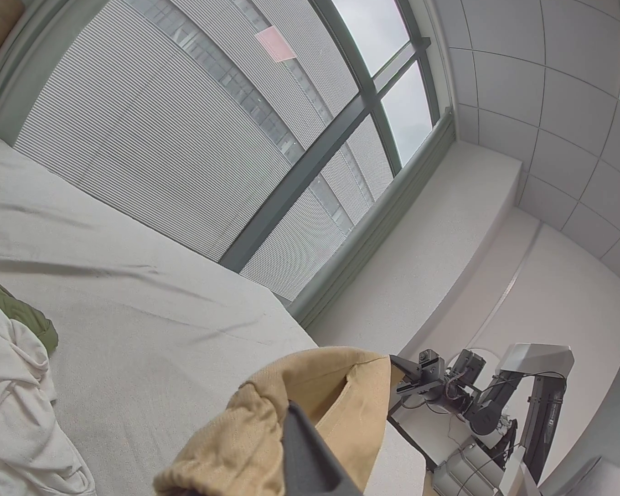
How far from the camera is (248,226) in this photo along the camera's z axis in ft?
5.046

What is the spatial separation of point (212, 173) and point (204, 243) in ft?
1.421

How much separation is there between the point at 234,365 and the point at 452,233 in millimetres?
2281

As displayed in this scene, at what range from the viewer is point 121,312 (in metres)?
0.371

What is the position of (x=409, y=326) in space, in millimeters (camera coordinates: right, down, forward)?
(885, 657, 1953)

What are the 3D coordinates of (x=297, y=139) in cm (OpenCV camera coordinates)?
(-6.9, -71.9, 151.5)

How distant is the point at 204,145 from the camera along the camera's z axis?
1129 millimetres

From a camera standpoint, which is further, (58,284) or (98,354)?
(58,284)

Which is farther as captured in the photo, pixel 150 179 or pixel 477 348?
pixel 477 348

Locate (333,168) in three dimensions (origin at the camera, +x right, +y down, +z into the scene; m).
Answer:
(0.180, -0.578, 1.729)

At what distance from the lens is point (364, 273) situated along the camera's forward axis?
7.521 ft

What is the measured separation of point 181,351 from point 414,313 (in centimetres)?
199.7

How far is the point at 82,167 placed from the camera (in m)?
0.737

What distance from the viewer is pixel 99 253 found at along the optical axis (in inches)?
18.21

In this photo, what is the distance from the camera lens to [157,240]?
891mm

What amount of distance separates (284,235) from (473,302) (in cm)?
226.2

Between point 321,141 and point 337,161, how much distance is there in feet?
0.681

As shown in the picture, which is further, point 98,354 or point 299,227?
point 299,227

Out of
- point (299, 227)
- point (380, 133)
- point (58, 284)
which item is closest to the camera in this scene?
point (58, 284)

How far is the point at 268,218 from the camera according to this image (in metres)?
1.500

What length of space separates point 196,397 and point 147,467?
6.89 inches

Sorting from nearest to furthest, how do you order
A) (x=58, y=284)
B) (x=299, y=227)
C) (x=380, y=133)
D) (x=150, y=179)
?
(x=58, y=284)
(x=150, y=179)
(x=299, y=227)
(x=380, y=133)

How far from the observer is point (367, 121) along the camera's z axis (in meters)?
1.767
